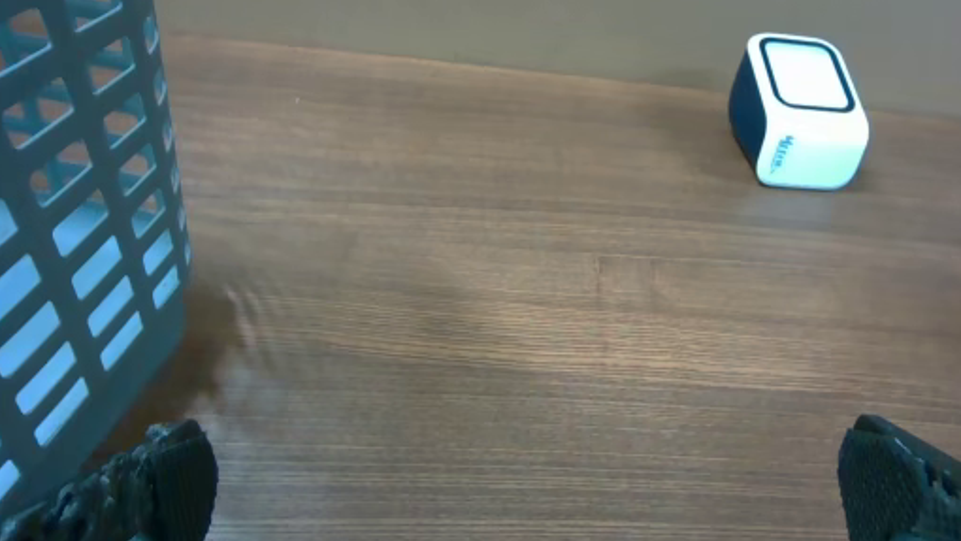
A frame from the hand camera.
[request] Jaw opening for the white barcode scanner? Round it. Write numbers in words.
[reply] eleven centimetres
